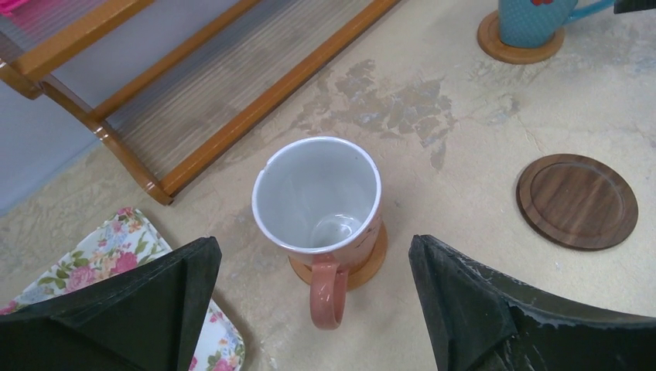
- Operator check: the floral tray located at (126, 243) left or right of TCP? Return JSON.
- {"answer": "left"}
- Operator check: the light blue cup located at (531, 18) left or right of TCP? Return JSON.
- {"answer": "right"}
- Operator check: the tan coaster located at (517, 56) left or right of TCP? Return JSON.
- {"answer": "right"}
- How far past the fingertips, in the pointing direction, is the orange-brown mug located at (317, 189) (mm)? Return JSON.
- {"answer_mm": 98}
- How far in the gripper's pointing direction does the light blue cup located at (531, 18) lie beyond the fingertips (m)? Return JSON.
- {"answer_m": 0.259}
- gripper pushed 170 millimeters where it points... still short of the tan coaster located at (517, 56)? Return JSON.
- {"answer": true}
